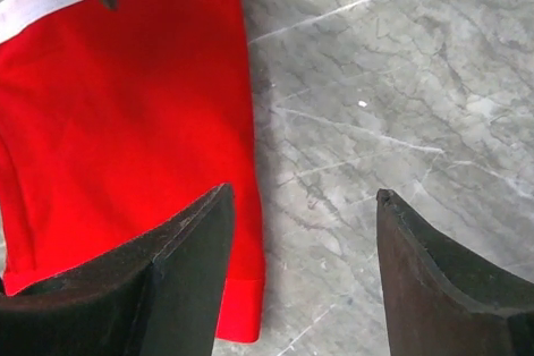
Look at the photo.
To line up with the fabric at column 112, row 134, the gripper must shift left.
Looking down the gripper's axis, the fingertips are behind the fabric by 9.8 cm.
